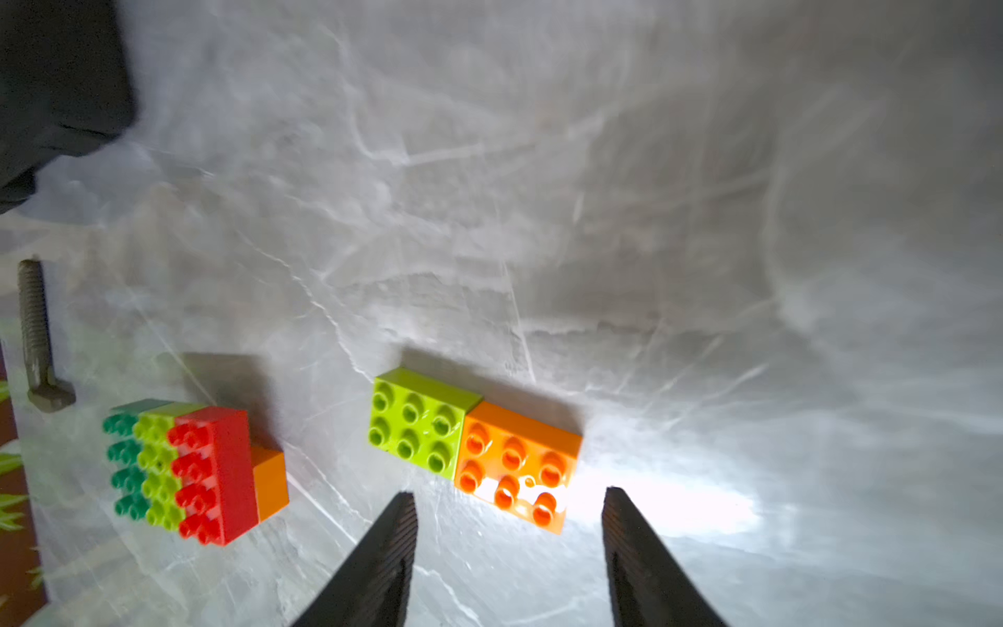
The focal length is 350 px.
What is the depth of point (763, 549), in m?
0.13
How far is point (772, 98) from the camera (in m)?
0.12
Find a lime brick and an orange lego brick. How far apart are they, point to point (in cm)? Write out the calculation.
Lime brick: at (419, 408), depth ~ 15.5 cm
Orange lego brick: at (517, 462), depth ~ 14.2 cm
Gap in the image plane ~ 4.6 cm
Depth gap = 15.5 - 14.2 = 1.3 cm
Total distance = sqrt(gap in the image plane**2 + depth gap**2) = sqrt(4.6**2 + 1.3**2) = 4.8 cm
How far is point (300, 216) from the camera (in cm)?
19.5
